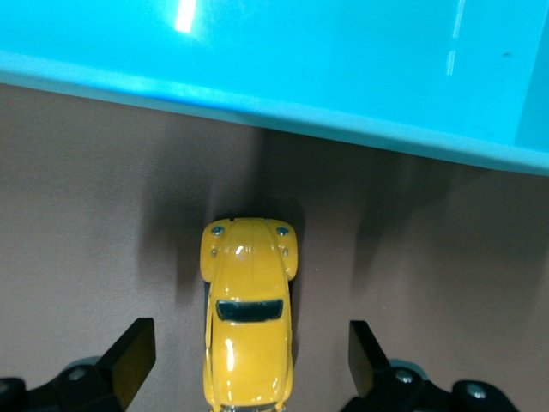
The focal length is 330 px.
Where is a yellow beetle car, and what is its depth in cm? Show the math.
Pixel: (249, 253)
Endpoints: (206, 315), (290, 315)
Size in pixels = 290 - 206 = 84 px
True size ≈ 3.8 cm
Depth = focal length · true size / size in pixels = 330 · 3.8 / 84 = 14.9 cm
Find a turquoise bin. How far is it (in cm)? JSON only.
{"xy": [439, 79], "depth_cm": 17.7}
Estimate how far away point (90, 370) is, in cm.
10.8
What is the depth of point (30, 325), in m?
0.17
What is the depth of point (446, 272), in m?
0.19
